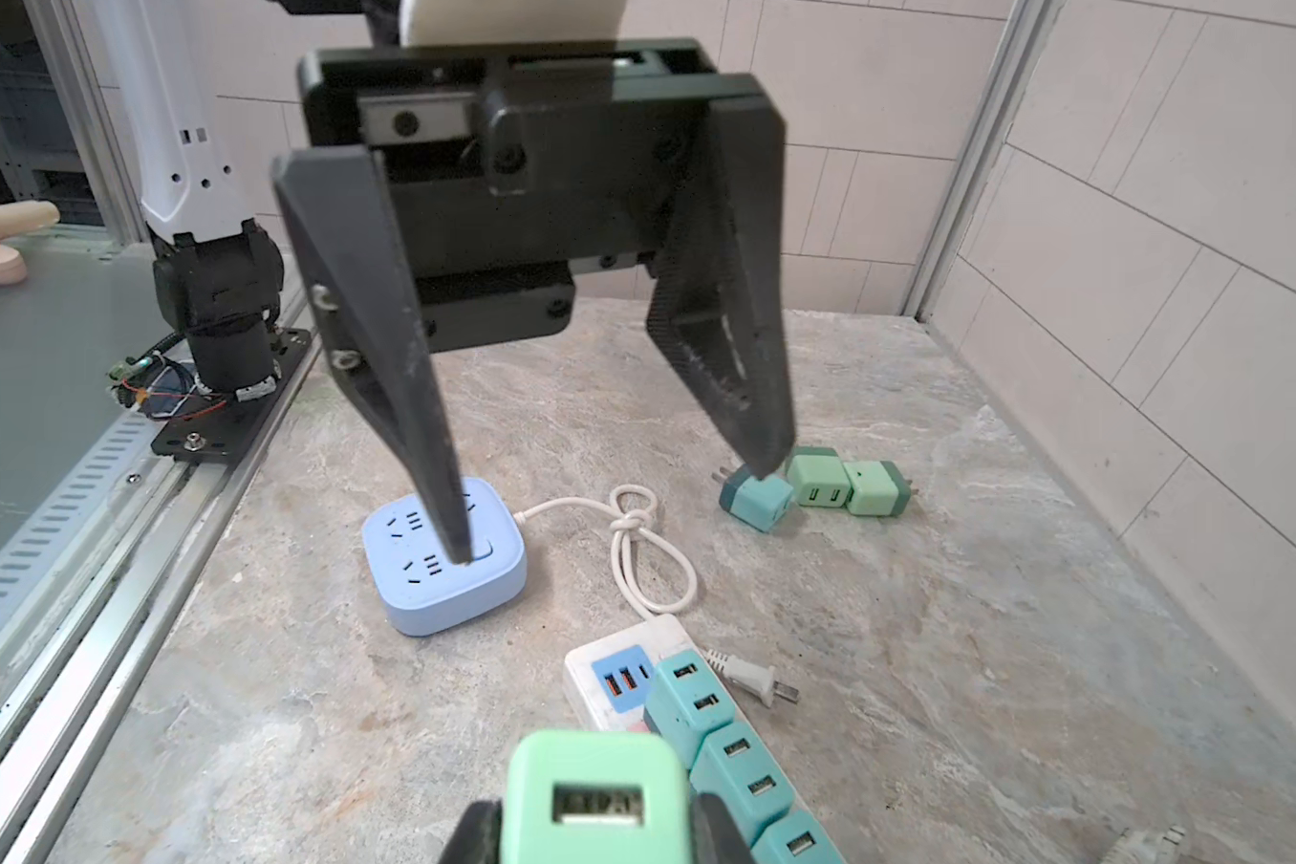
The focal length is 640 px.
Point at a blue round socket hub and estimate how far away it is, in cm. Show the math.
Position in the image: (431, 590)
Edge pixels: (374, 582), (517, 527)
Span in the image = √((517 - 374)² + (582 - 527)²) = 153 px
True span ≈ 9.8 cm
Distance from the camera = focal length · true span / span in the image = 640 · 9.8 / 153 = 41.0 cm
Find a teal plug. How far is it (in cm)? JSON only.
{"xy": [762, 502], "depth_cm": 51.0}
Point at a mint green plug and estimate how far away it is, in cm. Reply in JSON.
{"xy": [883, 490], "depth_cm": 53.0}
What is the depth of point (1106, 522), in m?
0.56
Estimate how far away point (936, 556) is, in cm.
51.4
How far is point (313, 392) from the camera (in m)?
0.62
